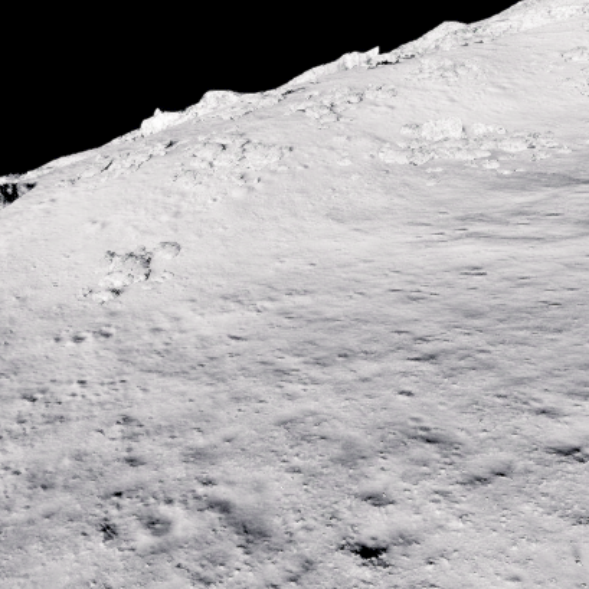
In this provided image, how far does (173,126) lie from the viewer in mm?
47440

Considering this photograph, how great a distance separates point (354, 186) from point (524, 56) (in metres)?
27.1

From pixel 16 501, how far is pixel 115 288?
41.3 ft

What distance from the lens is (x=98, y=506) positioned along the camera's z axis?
934 centimetres

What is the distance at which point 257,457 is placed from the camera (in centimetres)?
983

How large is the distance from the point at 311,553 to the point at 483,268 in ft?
40.1

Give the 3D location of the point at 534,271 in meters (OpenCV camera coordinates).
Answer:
(7.82, -0.68, 15.46)

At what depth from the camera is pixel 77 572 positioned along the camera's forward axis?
779 centimetres

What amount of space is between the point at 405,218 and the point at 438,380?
13057 mm

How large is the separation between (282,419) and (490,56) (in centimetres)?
4412

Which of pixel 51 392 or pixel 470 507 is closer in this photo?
pixel 470 507

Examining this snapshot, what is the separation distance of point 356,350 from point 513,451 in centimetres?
535

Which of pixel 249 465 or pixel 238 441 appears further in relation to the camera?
pixel 238 441

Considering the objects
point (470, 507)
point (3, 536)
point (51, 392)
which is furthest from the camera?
point (51, 392)

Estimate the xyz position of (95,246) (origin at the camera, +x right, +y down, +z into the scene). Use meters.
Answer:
(-11.25, -2.59, 25.96)

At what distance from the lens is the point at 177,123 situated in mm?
48288

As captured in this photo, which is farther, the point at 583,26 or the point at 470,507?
the point at 583,26

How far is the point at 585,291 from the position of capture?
44.6 ft

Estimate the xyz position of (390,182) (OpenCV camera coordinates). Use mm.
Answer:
(5273, -6078, 26384)

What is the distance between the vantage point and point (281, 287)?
745 inches

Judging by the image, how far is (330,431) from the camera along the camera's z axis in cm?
1016

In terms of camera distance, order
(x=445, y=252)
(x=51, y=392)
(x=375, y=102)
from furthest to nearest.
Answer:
(x=375, y=102) → (x=445, y=252) → (x=51, y=392)

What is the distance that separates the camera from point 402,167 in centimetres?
2772
